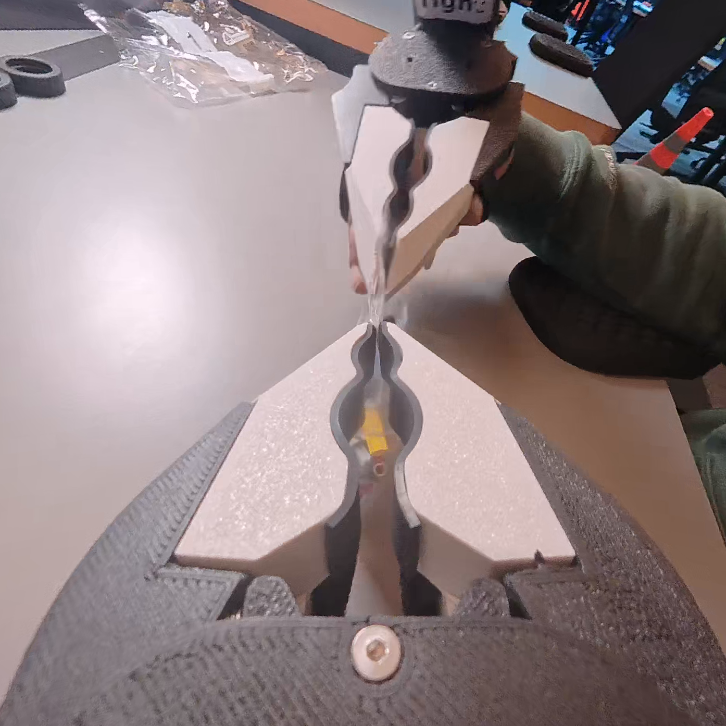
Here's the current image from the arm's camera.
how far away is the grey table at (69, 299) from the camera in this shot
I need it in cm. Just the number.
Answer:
23.4
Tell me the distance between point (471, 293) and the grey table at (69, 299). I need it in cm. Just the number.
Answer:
26.8
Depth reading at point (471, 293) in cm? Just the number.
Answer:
33.7
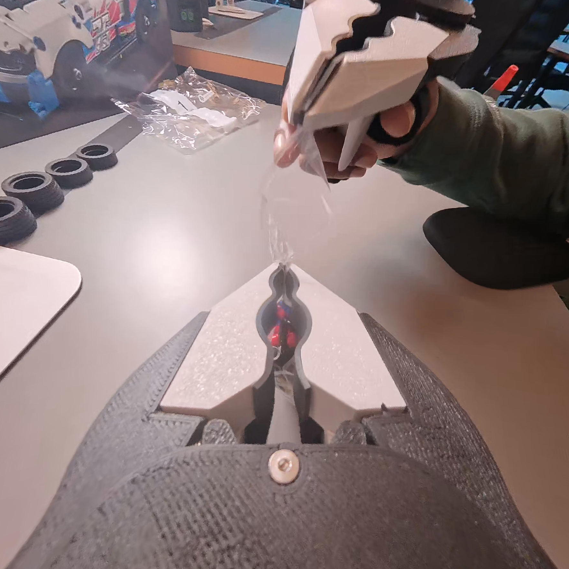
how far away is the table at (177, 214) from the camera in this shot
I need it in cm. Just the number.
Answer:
29.6
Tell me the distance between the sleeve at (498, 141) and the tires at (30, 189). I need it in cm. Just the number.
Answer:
45.2
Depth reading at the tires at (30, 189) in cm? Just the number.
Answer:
25.9
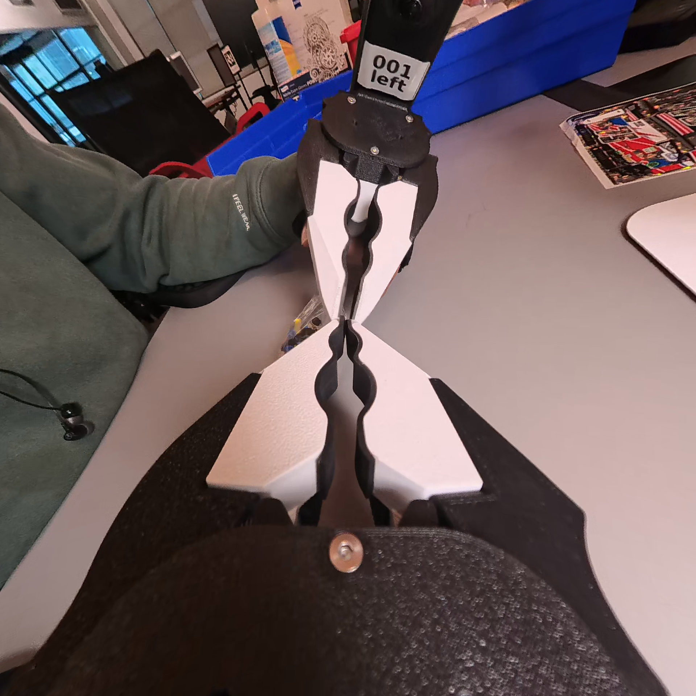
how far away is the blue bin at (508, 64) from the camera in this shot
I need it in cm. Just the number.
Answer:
39.2
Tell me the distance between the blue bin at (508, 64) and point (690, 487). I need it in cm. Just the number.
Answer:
52.1
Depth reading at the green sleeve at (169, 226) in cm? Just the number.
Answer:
33.7
